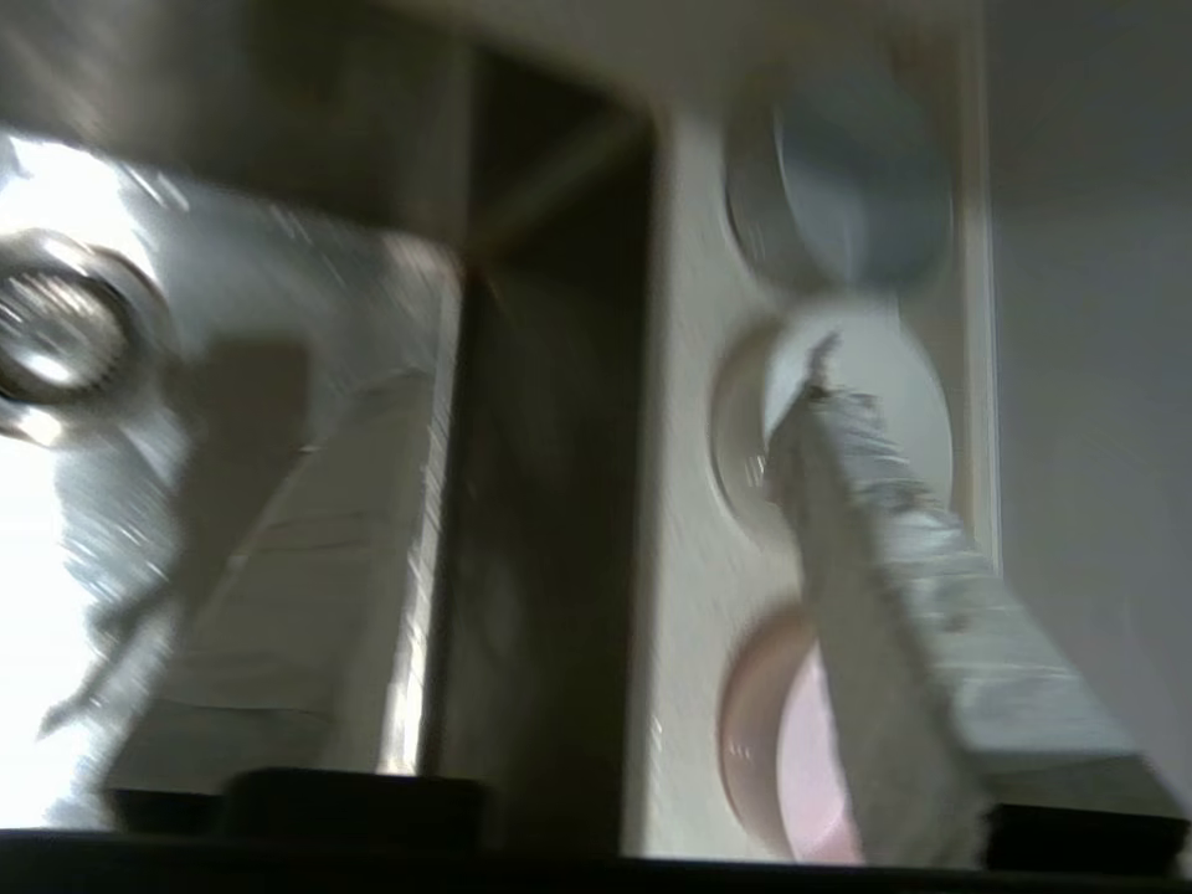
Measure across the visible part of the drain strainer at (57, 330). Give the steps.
Physical span ≈ 11.7 cm
Endpoints: (22, 435), (86, 248)
Apparent span = √((86 − 22)² + (435 − 248)²) = 198 px
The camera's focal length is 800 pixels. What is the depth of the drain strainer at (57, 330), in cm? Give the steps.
Distance = focal length × physical span ÷ apparent span = 800 × 11.7 ÷ 198 = 47.3 cm
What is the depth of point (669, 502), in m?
0.36
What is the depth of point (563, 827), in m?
0.38
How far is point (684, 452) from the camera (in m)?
0.37
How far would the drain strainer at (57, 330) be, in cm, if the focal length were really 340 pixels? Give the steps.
Distance = focal length × physical span ÷ apparent span = 340 × 11.7 ÷ 198 = 20.1 cm
